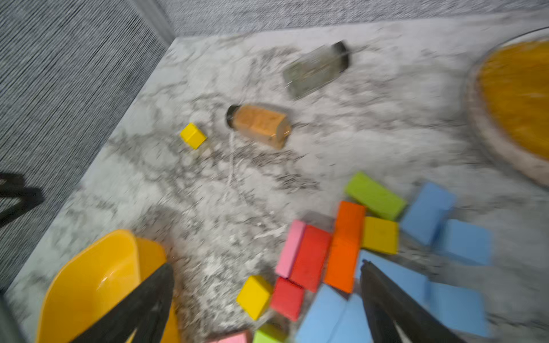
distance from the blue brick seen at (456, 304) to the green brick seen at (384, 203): 9.7 cm
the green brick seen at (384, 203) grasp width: 3.1 cm
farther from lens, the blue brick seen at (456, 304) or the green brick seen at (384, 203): The green brick
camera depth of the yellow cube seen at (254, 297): 21.6 cm
